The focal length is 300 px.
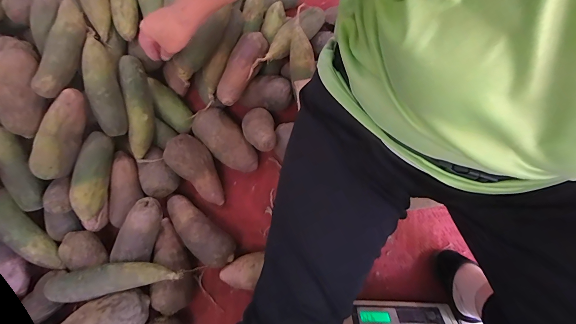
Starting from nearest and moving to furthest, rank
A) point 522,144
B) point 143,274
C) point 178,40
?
point 522,144
point 178,40
point 143,274

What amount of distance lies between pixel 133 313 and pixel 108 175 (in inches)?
10.30

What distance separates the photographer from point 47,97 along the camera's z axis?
53.1cm

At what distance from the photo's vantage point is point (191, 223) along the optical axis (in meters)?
0.60

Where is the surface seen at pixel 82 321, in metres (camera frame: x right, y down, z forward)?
(-0.349, 0.270, 0.502)

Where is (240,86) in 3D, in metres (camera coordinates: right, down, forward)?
(-0.097, -0.155, 0.610)

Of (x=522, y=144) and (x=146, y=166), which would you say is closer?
(x=522, y=144)

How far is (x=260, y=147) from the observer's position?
22.97 inches

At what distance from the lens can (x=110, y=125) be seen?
1.903 feet

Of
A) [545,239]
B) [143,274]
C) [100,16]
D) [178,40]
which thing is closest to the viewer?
[545,239]

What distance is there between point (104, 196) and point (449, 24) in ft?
2.08

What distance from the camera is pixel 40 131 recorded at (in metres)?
0.52

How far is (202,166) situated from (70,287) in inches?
12.16

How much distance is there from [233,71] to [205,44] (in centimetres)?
7.3

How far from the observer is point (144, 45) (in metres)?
0.52

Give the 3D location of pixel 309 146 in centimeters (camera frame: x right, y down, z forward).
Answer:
(2.8, -2.0, 38.0)

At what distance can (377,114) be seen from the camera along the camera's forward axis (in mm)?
317

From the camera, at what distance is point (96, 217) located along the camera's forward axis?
0.59m

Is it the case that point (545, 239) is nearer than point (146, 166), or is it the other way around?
point (545, 239)

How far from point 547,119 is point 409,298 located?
1.726ft

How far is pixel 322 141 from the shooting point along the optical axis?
374 millimetres

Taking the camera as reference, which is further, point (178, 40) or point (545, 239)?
point (178, 40)

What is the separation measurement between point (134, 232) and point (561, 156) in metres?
0.60
